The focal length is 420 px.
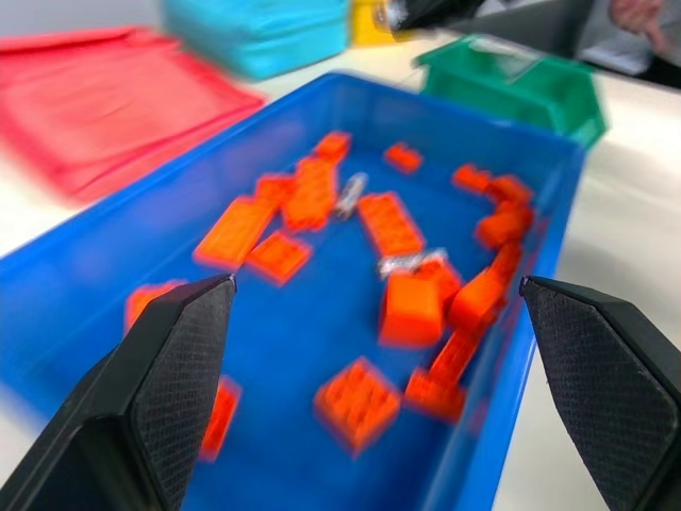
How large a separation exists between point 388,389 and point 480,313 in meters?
0.07

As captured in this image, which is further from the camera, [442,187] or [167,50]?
[167,50]

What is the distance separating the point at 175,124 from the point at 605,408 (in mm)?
418

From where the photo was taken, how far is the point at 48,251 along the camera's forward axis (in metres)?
0.20

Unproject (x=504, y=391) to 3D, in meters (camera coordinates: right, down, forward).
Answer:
(0.065, 0.052, 0.164)

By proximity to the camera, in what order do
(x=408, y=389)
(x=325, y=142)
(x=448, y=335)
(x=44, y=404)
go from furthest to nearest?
1. (x=325, y=142)
2. (x=448, y=335)
3. (x=408, y=389)
4. (x=44, y=404)

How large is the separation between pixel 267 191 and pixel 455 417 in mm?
207

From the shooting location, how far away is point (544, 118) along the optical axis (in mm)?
351

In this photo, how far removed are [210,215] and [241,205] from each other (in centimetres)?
2.3

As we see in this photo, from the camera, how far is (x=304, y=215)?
0.995 ft

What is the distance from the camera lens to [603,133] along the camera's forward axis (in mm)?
426

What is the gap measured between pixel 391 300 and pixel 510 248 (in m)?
0.12

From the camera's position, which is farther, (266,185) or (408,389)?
(266,185)

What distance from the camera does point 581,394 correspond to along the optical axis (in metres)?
0.08

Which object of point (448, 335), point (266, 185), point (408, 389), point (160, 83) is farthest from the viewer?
point (160, 83)

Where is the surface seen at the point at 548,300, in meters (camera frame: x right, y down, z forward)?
(0.046, 0.009, 0.091)

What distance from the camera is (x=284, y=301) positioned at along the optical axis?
0.860 feet

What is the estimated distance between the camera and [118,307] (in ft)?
0.81

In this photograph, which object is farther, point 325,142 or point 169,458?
point 325,142

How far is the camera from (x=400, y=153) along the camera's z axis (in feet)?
1.26

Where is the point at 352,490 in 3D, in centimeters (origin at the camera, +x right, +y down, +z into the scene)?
(0.7, 10.5, 19.0)

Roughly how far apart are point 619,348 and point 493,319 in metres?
0.18

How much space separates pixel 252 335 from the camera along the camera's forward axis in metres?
0.24
